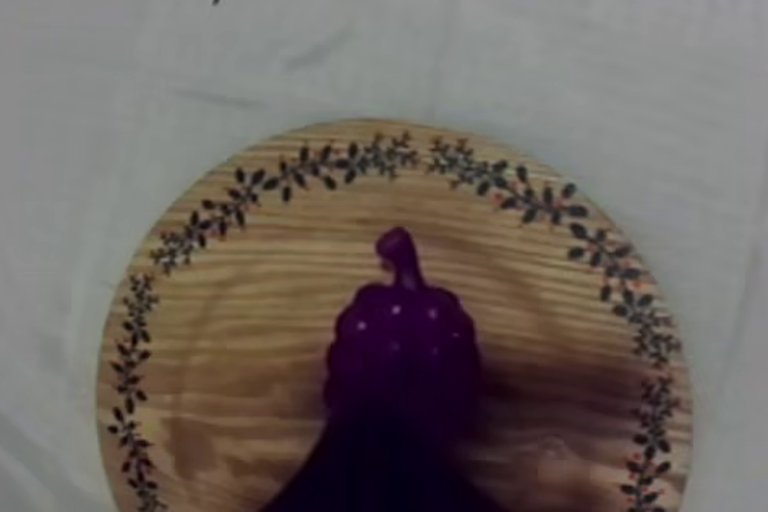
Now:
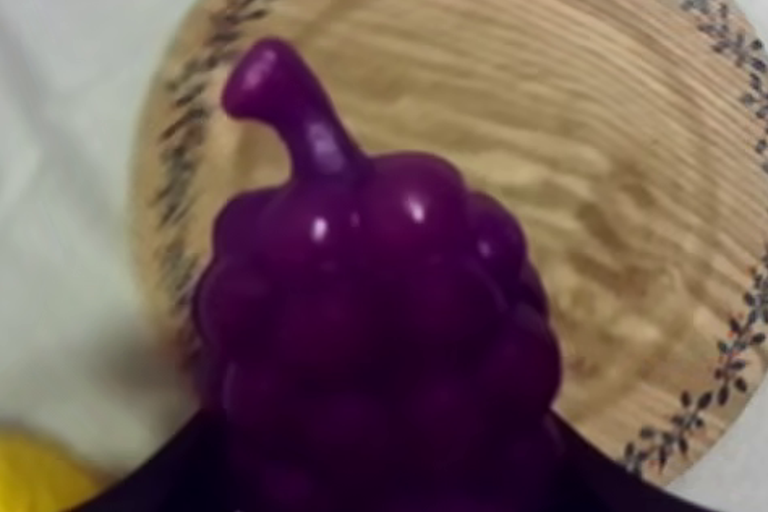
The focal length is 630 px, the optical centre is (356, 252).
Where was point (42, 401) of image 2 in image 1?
out of view
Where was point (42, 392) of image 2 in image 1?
out of view
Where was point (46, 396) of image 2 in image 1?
out of view
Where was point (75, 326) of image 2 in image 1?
out of view
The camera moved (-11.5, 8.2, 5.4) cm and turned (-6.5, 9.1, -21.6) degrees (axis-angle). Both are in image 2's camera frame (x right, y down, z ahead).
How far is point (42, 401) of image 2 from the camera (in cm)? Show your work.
Same point in image 1: out of view, so can't triangulate
Estimated depth: about 29.2 cm
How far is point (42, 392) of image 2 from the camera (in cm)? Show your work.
Same point in image 1: out of view, so can't triangulate
Estimated depth: about 29.2 cm
